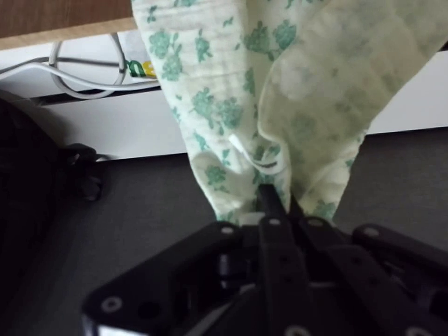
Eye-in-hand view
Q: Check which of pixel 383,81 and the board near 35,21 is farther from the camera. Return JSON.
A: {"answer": "board near 35,21"}
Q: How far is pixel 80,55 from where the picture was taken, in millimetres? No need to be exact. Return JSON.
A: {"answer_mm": 505}
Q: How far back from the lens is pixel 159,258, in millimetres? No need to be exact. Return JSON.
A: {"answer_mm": 103}
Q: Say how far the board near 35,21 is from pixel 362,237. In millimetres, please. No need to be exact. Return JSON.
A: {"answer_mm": 213}
